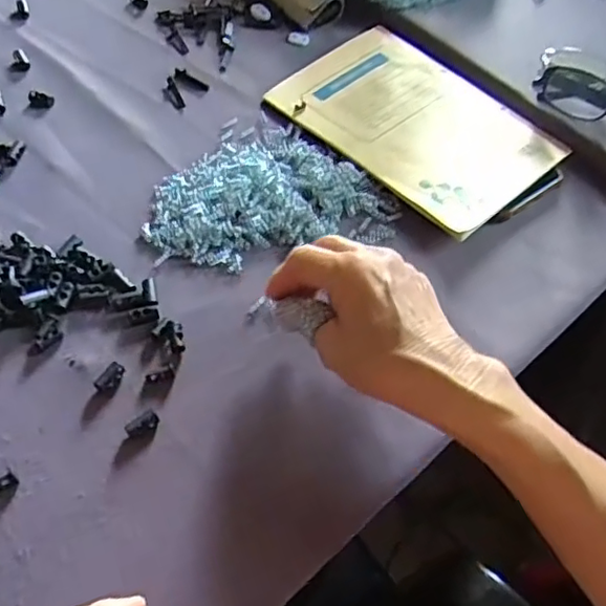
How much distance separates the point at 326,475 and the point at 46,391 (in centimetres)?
16.5

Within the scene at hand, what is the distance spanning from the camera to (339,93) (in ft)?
1.70

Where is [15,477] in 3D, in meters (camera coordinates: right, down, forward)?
(-0.150, 0.091, 0.331)

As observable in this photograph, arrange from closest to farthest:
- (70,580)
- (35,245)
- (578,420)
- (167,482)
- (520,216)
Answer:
1. (70,580)
2. (167,482)
3. (35,245)
4. (520,216)
5. (578,420)

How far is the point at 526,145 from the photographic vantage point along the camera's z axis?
51.0 centimetres

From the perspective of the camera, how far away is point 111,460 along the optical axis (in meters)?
0.34

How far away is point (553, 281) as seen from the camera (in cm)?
45.1

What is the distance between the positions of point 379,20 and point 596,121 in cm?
21.7

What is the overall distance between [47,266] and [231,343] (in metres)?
0.13

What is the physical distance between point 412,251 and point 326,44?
0.25 metres

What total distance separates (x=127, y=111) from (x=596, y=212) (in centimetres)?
37.5

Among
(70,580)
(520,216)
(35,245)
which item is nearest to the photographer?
(70,580)

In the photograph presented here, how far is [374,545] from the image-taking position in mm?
831

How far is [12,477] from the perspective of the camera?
32.9 centimetres

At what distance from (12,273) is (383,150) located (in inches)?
11.02

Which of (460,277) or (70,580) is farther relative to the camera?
(460,277)

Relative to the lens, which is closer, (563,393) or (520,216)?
(520,216)

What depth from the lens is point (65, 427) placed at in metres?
0.35

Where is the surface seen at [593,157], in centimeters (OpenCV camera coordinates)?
(23.0, -11.5, 50.2)

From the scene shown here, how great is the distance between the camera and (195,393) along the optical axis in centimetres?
36.7

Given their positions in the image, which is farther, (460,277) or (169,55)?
(169,55)

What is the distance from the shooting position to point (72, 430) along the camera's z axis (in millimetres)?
350

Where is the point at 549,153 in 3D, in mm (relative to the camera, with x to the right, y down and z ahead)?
(195, -118, 501)
